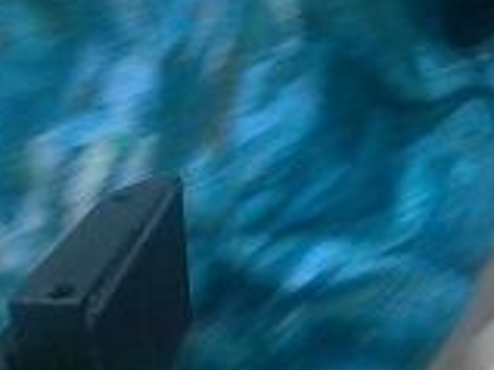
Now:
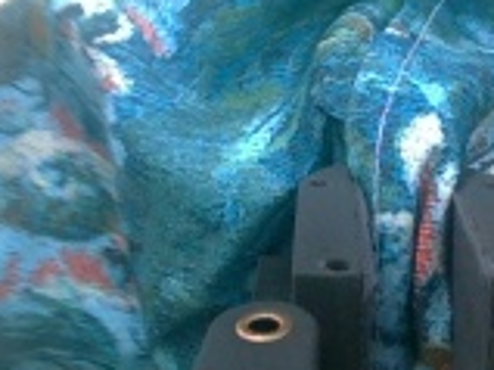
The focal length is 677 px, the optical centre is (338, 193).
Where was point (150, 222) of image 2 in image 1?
moved
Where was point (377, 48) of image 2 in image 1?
moved
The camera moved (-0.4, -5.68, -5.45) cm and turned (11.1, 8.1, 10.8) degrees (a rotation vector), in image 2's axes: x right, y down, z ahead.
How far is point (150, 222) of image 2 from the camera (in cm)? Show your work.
In image 1: it moved, so can't triangulate
Estimated depth ≈ 10.2 cm
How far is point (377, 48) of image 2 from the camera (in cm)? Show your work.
In image 1: it moved, so can't triangulate
Estimated depth ≈ 10.8 cm
